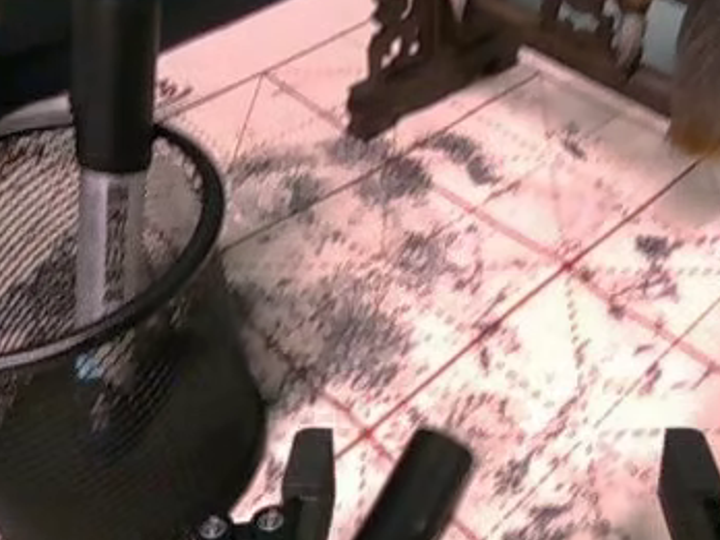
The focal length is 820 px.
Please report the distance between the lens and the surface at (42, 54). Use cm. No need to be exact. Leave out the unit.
44
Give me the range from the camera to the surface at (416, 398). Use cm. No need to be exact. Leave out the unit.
27
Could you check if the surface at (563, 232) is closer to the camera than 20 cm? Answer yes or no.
no
